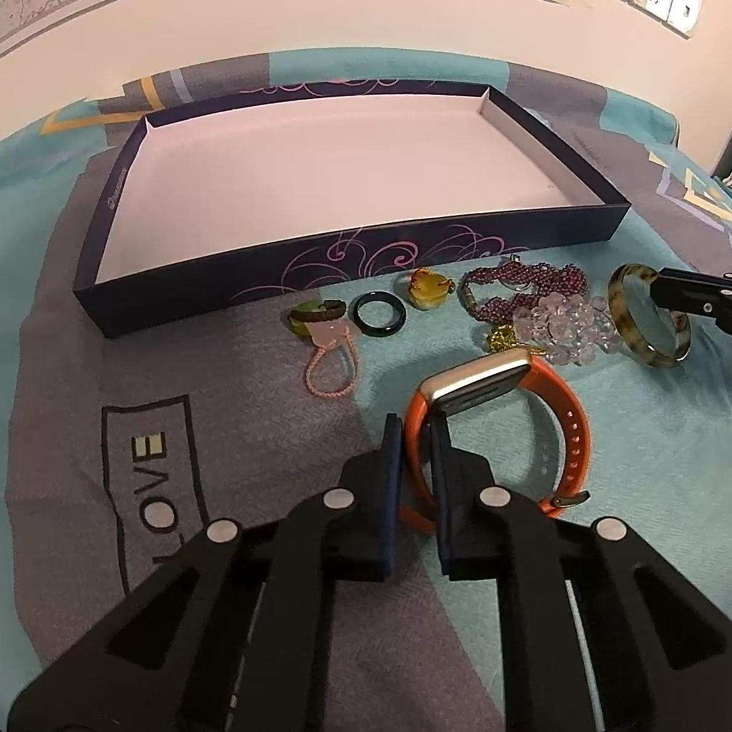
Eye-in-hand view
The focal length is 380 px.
Hey, how wide's the yellow charm? No need to be exact. Answer in a sentence. Answer: That'd be about 19 millimeters.
Between the yellow charm and the orange watch, which is at greater depth? Tell me briefly. Answer: The yellow charm.
What's the z-distance of the dark blue shallow box from the camera? No need to be exact. Answer in a sentence. Answer: It's about 151 millimeters away.
